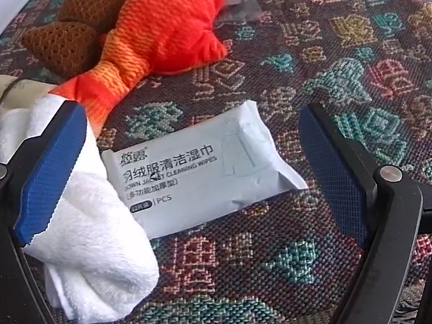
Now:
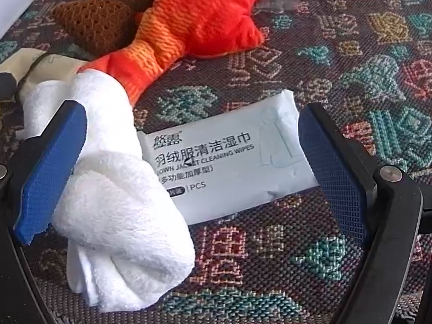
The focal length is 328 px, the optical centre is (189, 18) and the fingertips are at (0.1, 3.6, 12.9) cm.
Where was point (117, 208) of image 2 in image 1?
[69, 226]
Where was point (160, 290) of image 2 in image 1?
[131, 301]
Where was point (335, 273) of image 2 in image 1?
[307, 277]
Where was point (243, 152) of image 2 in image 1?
[206, 164]
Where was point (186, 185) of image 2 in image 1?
[152, 199]
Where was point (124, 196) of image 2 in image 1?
[76, 214]
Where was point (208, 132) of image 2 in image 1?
[172, 146]
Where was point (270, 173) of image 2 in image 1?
[234, 182]
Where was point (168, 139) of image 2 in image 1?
[134, 156]
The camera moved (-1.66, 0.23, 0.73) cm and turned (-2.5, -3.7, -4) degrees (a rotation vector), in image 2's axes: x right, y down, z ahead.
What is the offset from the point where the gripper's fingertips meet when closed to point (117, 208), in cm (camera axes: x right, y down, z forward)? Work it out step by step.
Same point in image 1: (69, 226)
Lens distortion: too large to triangulate
Depth by eye ≈ 12.3 cm
Right of the camera ≈ -3.1 cm
Down from the camera ≈ 8.3 cm
Offset = (right, down, depth) − fingertips = (-3.1, 8.3, 12.3) − (0.1, 3.6, 12.9) = (-3.2, 4.7, -0.6) cm
Between the fingers? no
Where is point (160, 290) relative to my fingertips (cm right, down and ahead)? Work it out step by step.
Same point in image 1: (131, 301)
Lens distortion: too large to triangulate
Depth by eye ≈ 12.6 cm
Right of the camera ≈ -1.5 cm
Down from the camera ≈ 14.2 cm
Offset = (right, down, depth) − fingertips = (-1.5, 14.2, 12.6) − (0.1, 3.6, 12.9) = (-1.6, 10.6, -0.3) cm
Between the fingers? no
